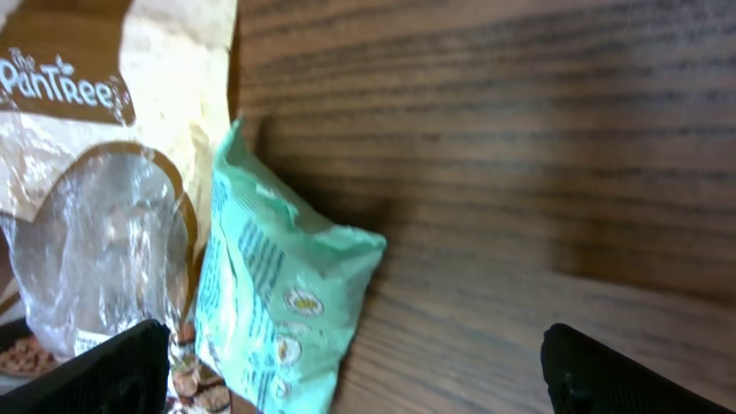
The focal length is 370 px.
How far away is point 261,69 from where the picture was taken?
14.5 centimetres

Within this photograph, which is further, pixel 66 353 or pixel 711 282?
pixel 66 353

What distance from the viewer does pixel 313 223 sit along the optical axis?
11.0 centimetres

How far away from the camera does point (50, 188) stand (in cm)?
17.4

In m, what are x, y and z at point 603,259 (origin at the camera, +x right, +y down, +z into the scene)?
(0.069, 0.016, 0.106)

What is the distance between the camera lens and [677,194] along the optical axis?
0.312 ft

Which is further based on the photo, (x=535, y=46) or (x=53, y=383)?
(x=535, y=46)

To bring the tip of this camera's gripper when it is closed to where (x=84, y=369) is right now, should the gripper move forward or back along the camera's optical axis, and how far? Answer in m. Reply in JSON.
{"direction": "back", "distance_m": 0.027}

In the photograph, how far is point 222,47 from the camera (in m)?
0.141

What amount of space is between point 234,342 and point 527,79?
0.141 m

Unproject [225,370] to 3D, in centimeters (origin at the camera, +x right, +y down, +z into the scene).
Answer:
(-5.9, 7.0, 15.8)

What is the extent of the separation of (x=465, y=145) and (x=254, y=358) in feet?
0.377

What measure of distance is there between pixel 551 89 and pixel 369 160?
2.39 inches

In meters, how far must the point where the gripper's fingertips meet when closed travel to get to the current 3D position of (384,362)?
0.065

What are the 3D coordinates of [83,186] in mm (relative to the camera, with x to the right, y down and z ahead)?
(-136, -9, 178)

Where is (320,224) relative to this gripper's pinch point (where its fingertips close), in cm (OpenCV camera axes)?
(-1.3, -2.9, 1.5)

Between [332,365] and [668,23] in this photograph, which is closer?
[668,23]

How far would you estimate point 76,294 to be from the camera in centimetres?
18.2

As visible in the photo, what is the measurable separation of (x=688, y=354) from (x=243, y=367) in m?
0.150

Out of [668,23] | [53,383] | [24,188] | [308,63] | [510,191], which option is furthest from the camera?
[24,188]

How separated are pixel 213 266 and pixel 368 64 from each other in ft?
0.326

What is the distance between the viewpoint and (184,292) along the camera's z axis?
17.4 cm

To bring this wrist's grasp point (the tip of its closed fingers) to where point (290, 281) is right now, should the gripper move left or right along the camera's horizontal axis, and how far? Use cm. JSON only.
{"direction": "left", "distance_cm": 2.2}

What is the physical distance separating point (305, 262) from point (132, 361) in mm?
45

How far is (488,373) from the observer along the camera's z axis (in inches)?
5.20

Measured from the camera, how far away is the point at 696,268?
0.319 feet

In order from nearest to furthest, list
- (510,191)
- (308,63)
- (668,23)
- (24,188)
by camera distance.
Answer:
(668,23)
(510,191)
(308,63)
(24,188)
